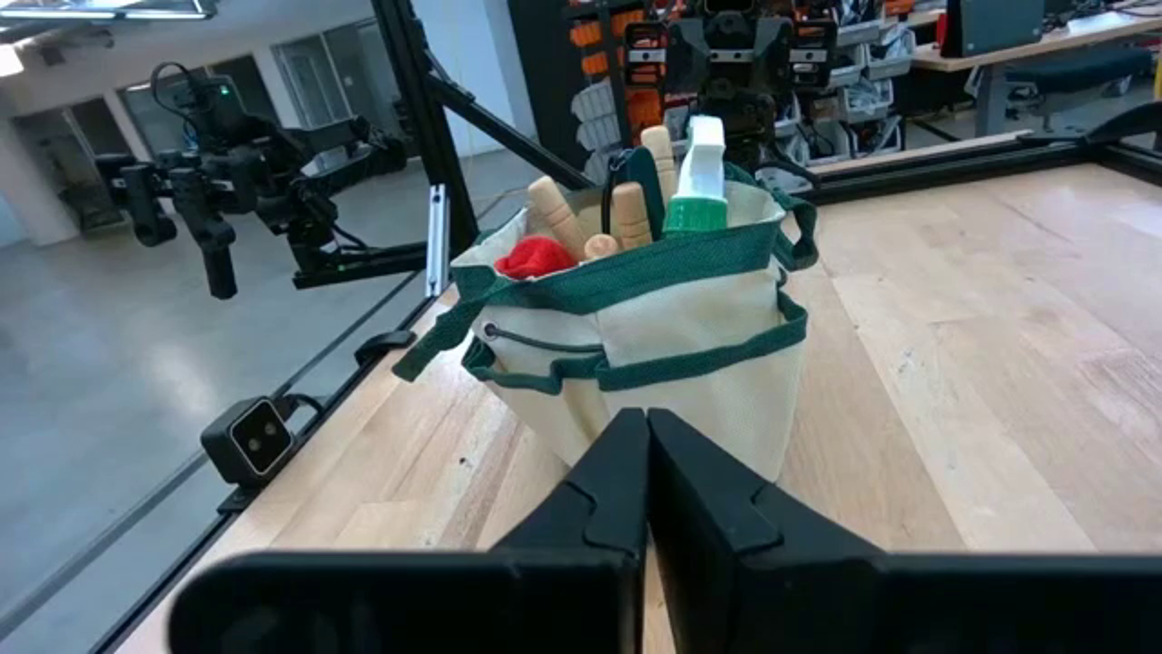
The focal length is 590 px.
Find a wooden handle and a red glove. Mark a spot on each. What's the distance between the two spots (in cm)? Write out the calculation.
Wooden handle: at (630, 217), depth ≈ 31.0 cm
Red glove: at (538, 257), depth ≈ 30.0 cm
Offset across the image ≈ 5.3 cm
Depth offset = 31.0 − 30.0 = 1.0 cm
Straight-line distance = √(offset across the image² + depth offset²) = √(5.3² + 1.0²) = 5.4 cm
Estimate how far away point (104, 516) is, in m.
2.058
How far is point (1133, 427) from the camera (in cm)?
28.8
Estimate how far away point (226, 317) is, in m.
3.813
